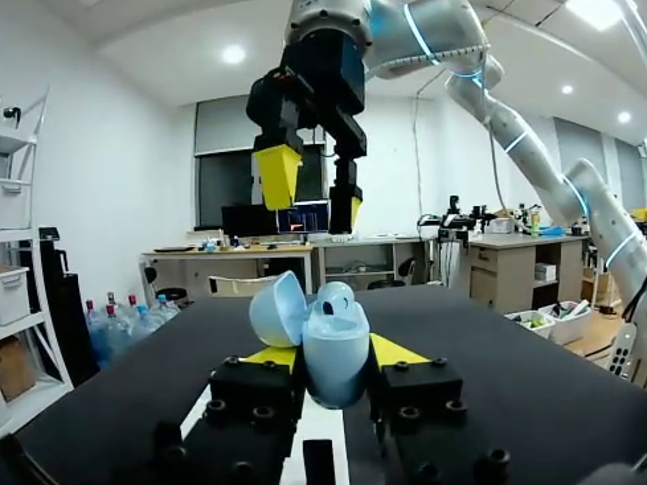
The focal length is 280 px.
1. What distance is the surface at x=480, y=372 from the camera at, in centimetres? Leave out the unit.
28.0
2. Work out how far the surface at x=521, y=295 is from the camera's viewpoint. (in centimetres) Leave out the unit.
160.7
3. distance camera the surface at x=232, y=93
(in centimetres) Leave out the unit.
274.4
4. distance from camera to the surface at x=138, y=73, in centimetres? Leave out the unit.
183.2
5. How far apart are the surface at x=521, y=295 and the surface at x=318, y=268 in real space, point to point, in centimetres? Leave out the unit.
175.5
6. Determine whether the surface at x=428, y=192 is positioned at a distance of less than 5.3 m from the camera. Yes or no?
Yes.
